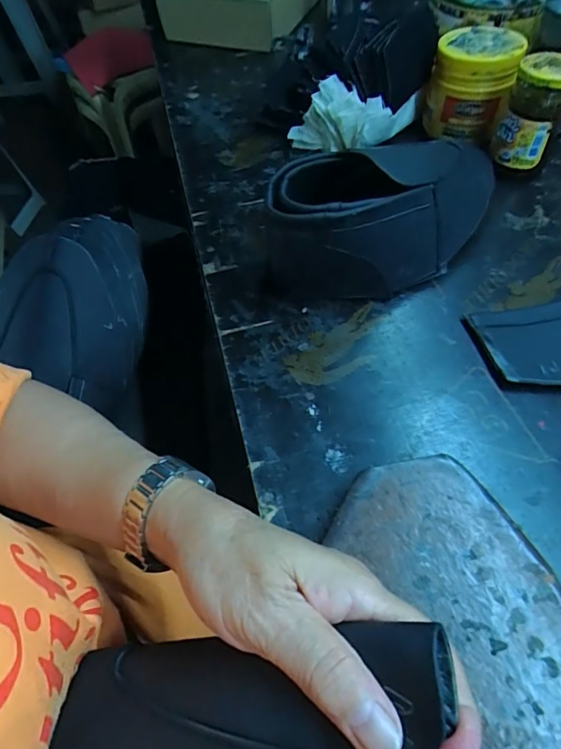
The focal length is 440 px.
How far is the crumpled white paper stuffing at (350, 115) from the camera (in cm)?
51.1
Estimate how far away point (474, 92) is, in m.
0.458
